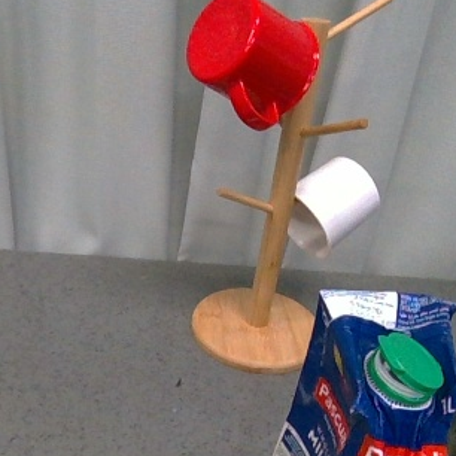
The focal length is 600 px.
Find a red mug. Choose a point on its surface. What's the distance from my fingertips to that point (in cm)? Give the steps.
Where the fingertips would meet: pixel (201, 419), depth ≈ 10.2 cm
Red mug: pixel (249, 49), depth ≈ 39.1 cm
Ahead = object depth - fingertip depth = 39.1 - 10.2 = 28.9 cm
Right of the fingertips ≈ 6.1 cm
Down from the fingertips ≈ -19.1 cm
Total distance = √(ahead² + right² + down²) = √(28.9² + 6.1² + (-19.1)²) = 35.2 cm
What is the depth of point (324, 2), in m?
0.574
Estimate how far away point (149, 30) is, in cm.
58.1
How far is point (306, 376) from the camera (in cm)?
32.5
